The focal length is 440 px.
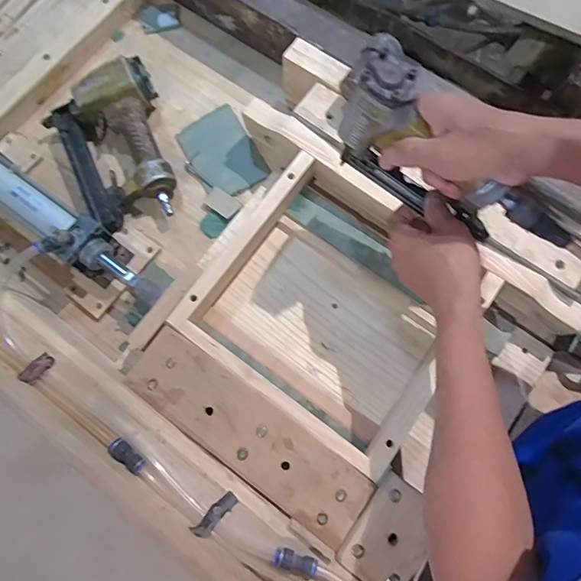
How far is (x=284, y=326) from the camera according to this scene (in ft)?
1.81

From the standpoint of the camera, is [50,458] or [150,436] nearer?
[50,458]

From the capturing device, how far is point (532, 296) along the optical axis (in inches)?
19.67

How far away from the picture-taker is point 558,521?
1.050 feet

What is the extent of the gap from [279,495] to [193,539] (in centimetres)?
9.5

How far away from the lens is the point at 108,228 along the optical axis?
22.57 inches

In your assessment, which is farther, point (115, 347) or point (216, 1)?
point (216, 1)

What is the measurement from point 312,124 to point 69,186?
0.35 m

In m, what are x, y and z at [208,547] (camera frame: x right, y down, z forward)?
(-0.076, 0.239, 0.406)

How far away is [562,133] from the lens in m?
0.34

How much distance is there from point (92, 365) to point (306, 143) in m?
0.36

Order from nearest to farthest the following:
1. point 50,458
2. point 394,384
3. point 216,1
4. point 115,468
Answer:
point 50,458 → point 115,468 → point 394,384 → point 216,1

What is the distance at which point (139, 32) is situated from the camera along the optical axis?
68.7cm

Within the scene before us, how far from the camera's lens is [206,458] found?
0.45 m

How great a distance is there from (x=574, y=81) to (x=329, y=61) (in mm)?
312

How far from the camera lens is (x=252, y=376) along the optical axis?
19.23 inches

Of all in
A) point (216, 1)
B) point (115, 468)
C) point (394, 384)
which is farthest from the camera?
point (216, 1)

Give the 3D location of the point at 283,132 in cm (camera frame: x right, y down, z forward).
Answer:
(-0.9, -20.0, 55.4)

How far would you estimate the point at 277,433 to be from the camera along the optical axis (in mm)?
466

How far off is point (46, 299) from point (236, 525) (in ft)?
1.23

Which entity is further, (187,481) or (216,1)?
(216,1)

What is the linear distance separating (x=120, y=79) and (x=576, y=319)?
649mm

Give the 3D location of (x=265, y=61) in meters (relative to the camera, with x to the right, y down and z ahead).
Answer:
(-0.038, -0.347, 0.664)
